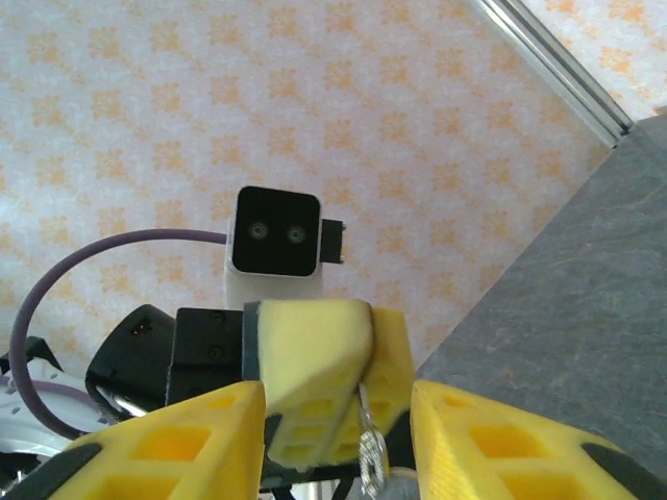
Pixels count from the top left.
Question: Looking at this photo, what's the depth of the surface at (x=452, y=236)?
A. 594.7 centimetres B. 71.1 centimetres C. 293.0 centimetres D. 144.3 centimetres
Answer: B. 71.1 centimetres

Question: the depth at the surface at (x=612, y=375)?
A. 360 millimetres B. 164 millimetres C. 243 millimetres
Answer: A. 360 millimetres

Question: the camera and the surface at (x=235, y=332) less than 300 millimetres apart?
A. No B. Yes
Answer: B. Yes

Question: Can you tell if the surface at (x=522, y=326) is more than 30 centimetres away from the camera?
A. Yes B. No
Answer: A. Yes

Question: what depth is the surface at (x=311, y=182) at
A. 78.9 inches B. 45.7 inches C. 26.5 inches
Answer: C. 26.5 inches

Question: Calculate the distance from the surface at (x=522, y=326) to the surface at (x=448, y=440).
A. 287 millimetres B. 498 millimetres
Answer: B. 498 millimetres

